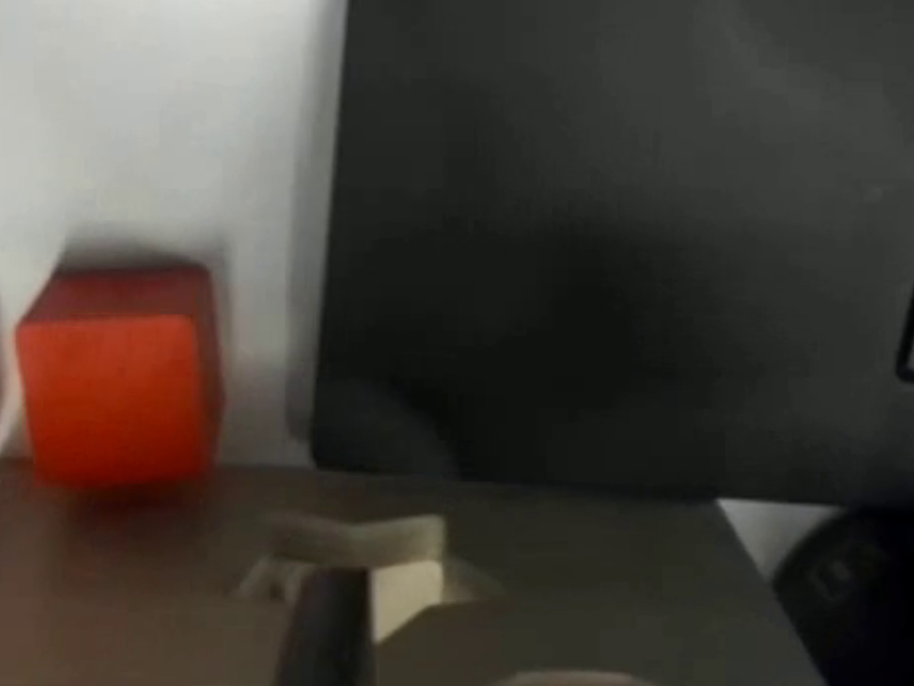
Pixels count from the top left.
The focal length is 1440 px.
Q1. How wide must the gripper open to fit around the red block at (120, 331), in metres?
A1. Looks like 0.031 m.

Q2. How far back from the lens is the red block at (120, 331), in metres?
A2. Maybe 0.230 m.

